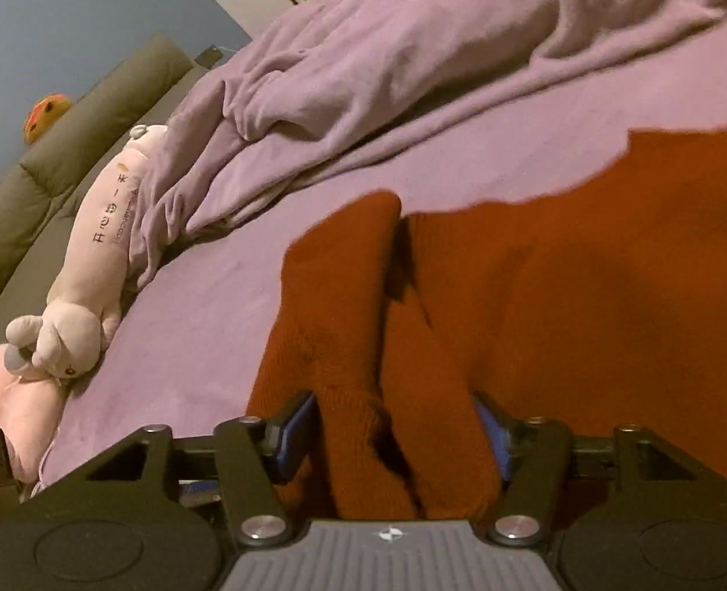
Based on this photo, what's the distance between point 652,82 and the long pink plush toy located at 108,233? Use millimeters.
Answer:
approximately 899 mm
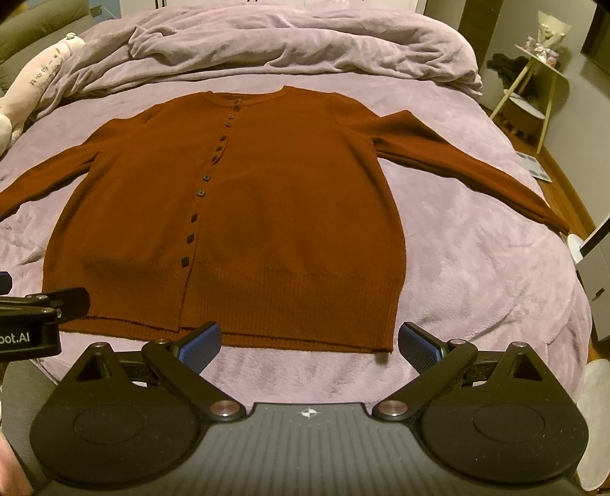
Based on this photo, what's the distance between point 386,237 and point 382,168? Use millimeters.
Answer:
approximately 144 mm
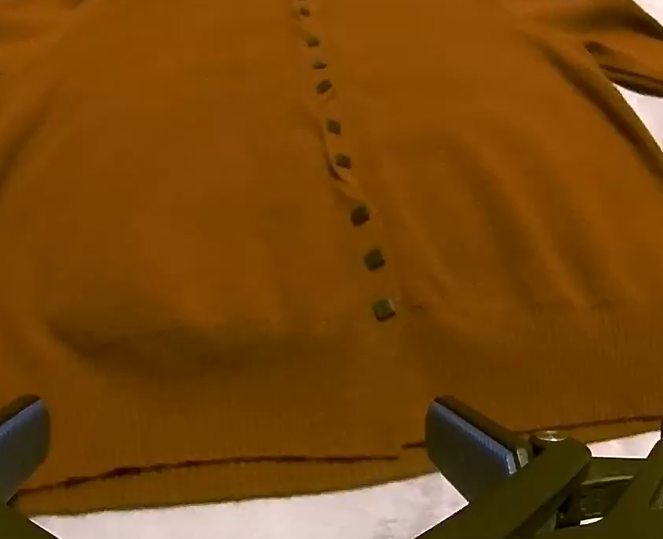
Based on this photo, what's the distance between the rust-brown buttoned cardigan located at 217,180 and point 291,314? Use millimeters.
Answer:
approximately 97 mm
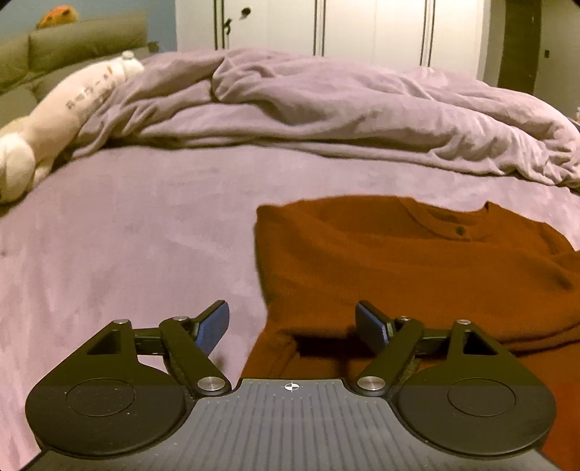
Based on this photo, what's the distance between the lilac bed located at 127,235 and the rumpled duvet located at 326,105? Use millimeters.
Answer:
approximately 395 mm
